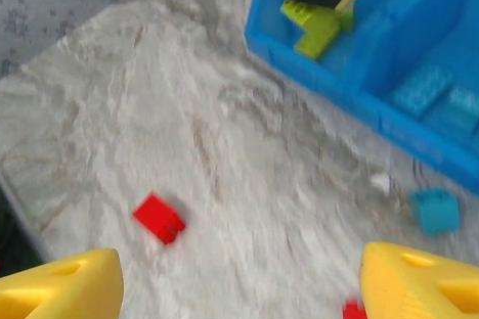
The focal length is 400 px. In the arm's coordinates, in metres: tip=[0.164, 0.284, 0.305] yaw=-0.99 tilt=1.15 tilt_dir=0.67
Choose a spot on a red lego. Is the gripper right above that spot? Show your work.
Red lego: at (160, 218)
Where the gripper would land: below the image
Offset right in the image ≈ -0.128 m
Offset up in the image ≈ 0.139 m
Image right, in the arm's axes = (cos(yaw), sin(yaw)) = (cos(-0.99), sin(-0.99)) = (0.549, -0.836)
Image up, in the arm's axes = (-sin(yaw), cos(yaw)) = (0.836, 0.549)
Move = offset right × image right + offset up × image up = -0.128 × (0.549, -0.836) + 0.139 × (0.836, 0.549) = (0.046, 0.183) m
New position = tip + move = (0.164, 0.284) + (0.046, 0.183) = (0.210, 0.467) m
Length of the move = √(0.046² + 0.183²) = 0.189 m
Lined up (within 0.02 m)? 0.189 ≥ 0.02, so no
